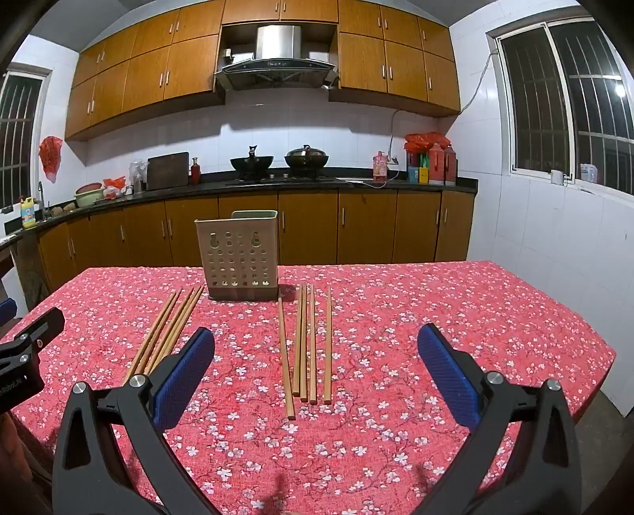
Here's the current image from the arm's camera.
point 131,117 camera depth: 1.4 m
closer to camera (point 424,442 vs point 389,120): point 424,442
d_depth(point 186,112, point 188,350): 1.6 m
point-to-point distance point 186,112–point 131,117: 0.5 m
